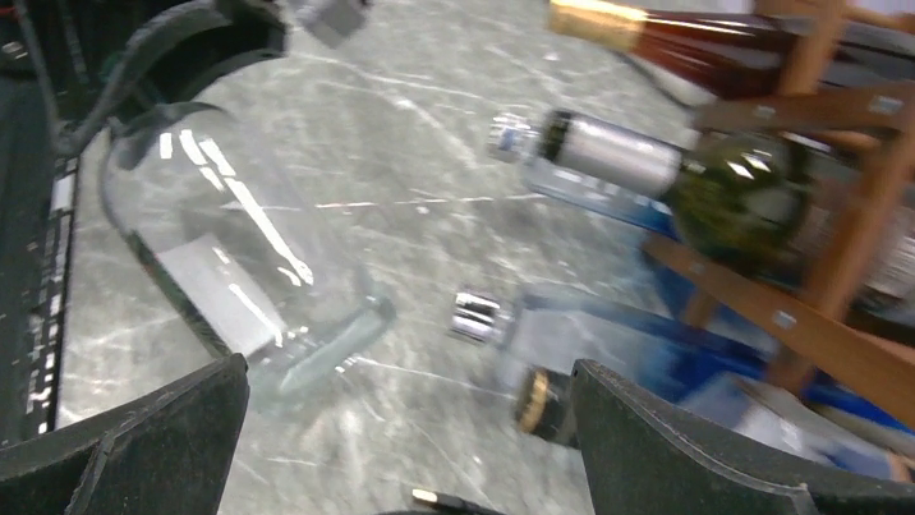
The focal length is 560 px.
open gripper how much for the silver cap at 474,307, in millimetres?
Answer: Roughly 25 mm.
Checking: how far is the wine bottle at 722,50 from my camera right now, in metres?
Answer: 0.378 m from the camera.
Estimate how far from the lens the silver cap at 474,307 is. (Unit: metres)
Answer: The camera is 0.319 m from the silver cap at 474,307.
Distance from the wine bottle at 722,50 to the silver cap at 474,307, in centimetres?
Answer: Just about 25.6 cm.
